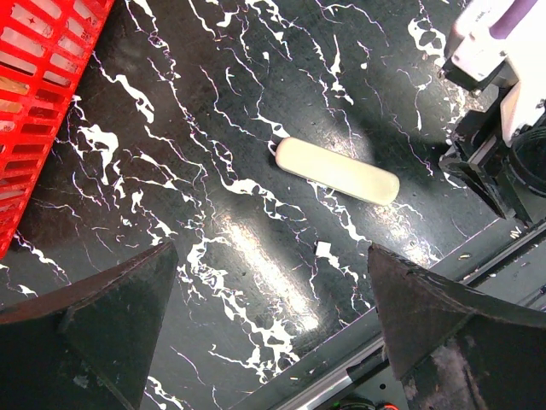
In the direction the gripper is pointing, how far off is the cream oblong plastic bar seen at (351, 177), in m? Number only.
0.110
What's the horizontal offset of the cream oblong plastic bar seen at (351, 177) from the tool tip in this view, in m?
0.063 to the right
